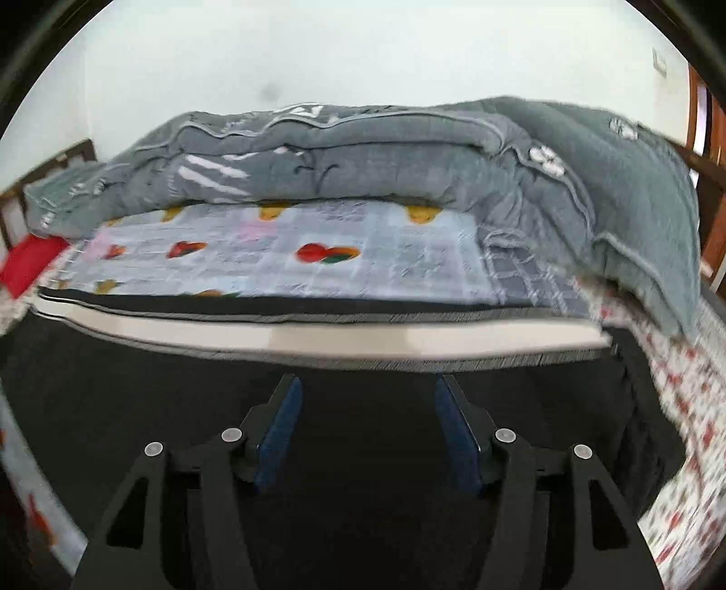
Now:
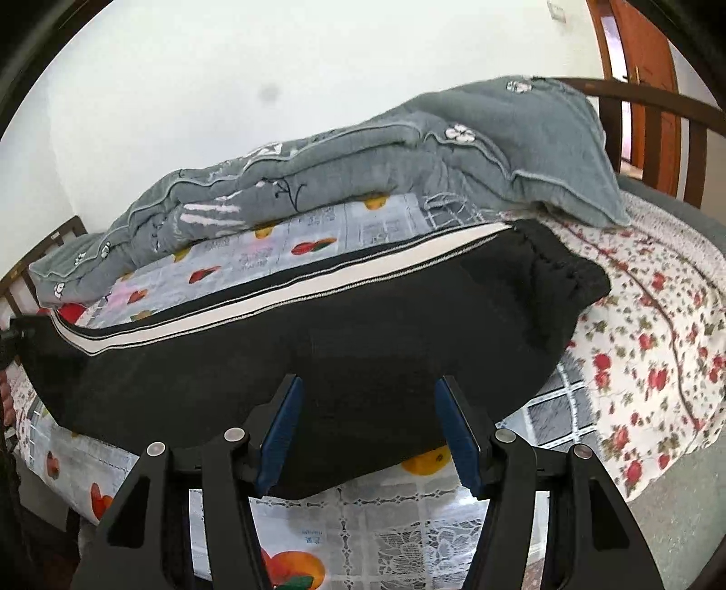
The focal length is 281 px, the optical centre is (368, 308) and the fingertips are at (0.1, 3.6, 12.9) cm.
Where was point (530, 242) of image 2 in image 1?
[630, 382]
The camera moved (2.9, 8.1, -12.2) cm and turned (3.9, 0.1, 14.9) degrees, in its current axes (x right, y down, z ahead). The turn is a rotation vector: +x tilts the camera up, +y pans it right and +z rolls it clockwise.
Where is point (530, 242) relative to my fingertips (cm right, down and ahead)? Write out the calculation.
In image 1: (630, 382)
Lens distortion: too large to triangulate
Estimated depth ~ 25.0 cm
Right of the camera ~ 16.7 cm
Down from the camera ~ -6.9 cm
From the fingertips = (right, down, depth) - fingertips = (16.7, -6.9, 25.0) - (0.1, 3.6, 12.9) = (16.6, -10.5, 12.1) cm
Between the fingers? no
